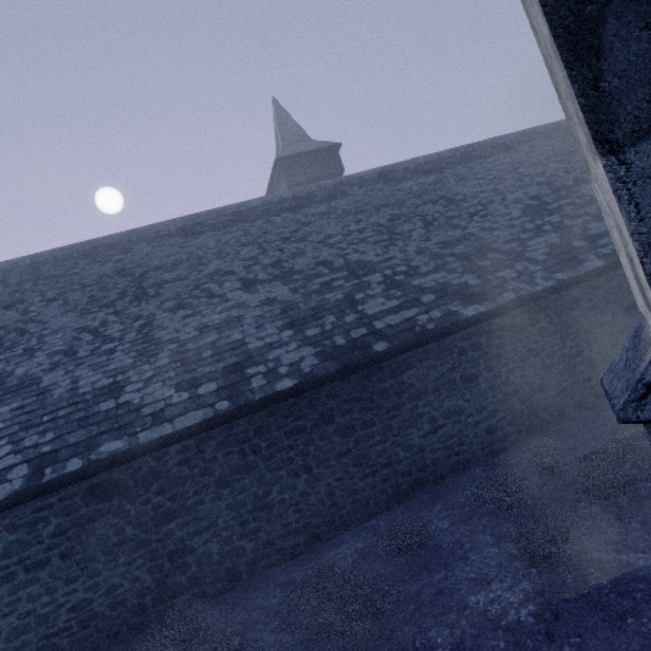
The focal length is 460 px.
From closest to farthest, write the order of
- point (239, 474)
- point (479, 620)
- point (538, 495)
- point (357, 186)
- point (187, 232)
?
point (479, 620)
point (538, 495)
point (239, 474)
point (187, 232)
point (357, 186)

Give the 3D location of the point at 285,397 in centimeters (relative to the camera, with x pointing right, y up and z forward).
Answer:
(-71, -132, 827)

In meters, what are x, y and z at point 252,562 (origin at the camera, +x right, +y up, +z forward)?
(-1.27, -4.17, 7.79)

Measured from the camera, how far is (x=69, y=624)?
278 inches

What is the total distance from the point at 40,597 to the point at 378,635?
555 centimetres

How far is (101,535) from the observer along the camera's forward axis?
24.2 feet

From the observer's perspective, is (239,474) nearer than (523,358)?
Yes

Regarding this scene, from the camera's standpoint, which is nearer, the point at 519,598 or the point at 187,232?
the point at 519,598

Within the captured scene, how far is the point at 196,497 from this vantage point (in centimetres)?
780

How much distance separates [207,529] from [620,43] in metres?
8.20

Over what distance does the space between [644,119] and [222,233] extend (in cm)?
1367

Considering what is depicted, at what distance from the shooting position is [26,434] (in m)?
8.12

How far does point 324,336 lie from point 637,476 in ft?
19.1

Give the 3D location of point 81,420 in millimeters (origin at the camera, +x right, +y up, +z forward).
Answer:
(-4306, -1711, 8259)

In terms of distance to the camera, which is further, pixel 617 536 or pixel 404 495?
pixel 404 495

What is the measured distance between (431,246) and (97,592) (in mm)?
10353

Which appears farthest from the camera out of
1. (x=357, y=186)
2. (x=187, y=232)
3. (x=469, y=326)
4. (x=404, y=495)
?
(x=357, y=186)

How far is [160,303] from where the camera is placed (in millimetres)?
11155

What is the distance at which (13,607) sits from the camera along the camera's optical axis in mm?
6948

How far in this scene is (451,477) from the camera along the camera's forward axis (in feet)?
29.2

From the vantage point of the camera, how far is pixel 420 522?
6.79 metres

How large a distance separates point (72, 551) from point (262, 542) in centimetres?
299

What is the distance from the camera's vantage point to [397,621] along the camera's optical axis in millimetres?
4934
